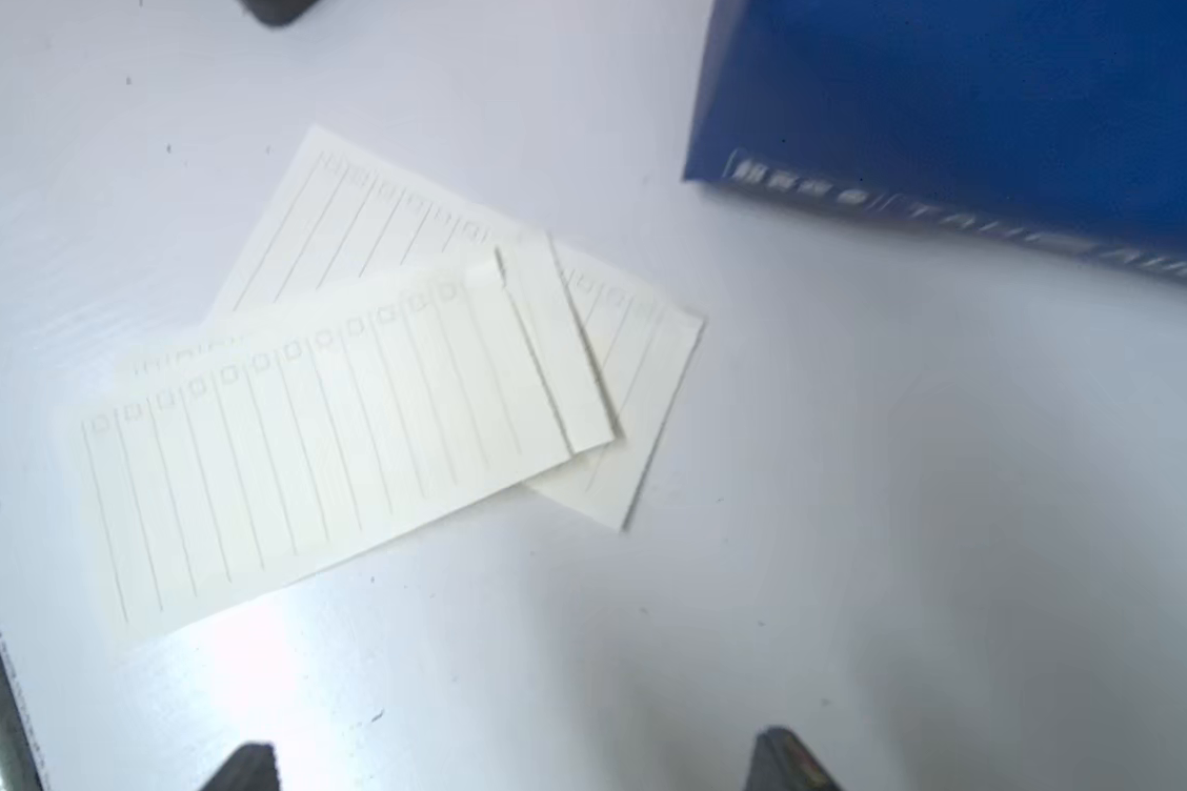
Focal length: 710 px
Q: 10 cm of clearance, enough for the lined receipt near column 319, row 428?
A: Yes.
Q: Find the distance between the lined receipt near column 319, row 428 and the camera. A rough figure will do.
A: 21 cm.
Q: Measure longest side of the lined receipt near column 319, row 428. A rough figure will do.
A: 14 cm.
